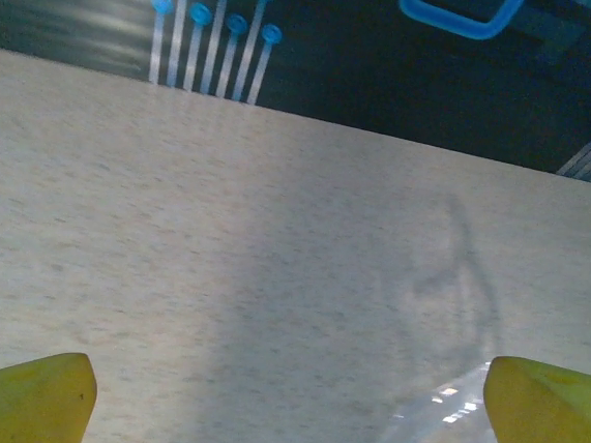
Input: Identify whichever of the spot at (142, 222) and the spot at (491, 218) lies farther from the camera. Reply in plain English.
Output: Looking at the spot at (142, 222) and the spot at (491, 218), the one further back is the spot at (491, 218).
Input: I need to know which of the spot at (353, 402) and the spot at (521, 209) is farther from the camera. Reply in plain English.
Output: From the camera's viewpoint, the farther of the spot at (353, 402) and the spot at (521, 209) is the spot at (521, 209).
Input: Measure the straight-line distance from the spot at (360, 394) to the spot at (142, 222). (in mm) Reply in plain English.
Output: Measured point to point, the spot at (360, 394) and the spot at (142, 222) are 211mm apart.
